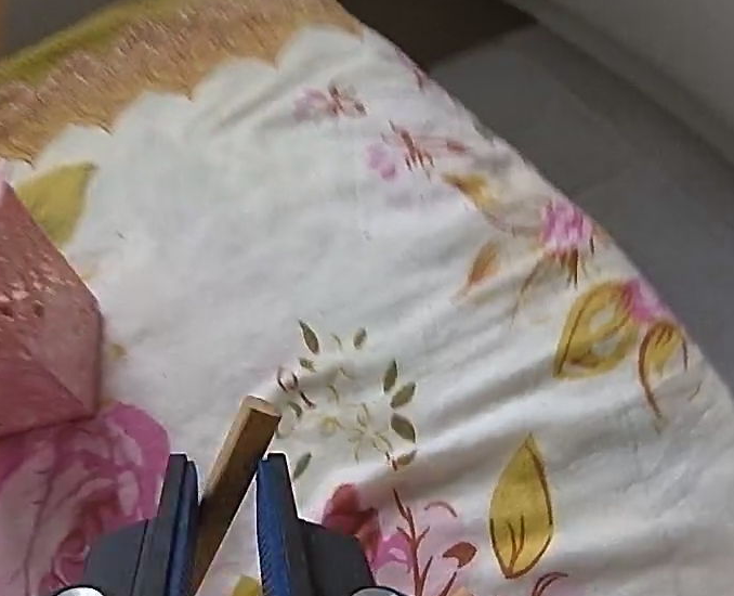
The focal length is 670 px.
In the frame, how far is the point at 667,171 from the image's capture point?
0.74m

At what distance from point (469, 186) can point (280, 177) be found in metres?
0.10

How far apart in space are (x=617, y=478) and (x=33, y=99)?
1.596 ft

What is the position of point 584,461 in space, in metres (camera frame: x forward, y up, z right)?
(0.234, -0.058, 0.082)

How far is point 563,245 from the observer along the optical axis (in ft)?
0.97

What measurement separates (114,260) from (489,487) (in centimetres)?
23.1

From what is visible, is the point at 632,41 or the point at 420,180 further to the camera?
the point at 632,41

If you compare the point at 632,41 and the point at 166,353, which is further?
the point at 632,41

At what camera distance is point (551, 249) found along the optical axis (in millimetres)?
297

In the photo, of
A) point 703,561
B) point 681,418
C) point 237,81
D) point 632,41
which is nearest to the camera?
point 703,561

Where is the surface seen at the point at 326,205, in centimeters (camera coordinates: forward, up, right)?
(34.2, 4.7, -2.0)

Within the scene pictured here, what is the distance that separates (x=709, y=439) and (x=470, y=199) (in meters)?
0.16

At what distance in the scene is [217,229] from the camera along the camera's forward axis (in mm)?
345

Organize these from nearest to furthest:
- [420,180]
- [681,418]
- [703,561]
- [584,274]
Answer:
1. [703,561]
2. [681,418]
3. [584,274]
4. [420,180]

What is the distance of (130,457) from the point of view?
270 millimetres

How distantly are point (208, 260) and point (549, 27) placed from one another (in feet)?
2.60

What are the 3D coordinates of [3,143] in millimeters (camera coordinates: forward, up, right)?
(442, 120, -270)

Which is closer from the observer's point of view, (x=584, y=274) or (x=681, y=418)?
(x=681, y=418)

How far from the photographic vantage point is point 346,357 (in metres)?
0.28

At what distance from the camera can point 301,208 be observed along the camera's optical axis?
0.34 meters

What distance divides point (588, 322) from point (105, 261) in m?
0.25

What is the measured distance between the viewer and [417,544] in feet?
0.75

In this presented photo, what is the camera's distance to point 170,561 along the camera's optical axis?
0.09 m
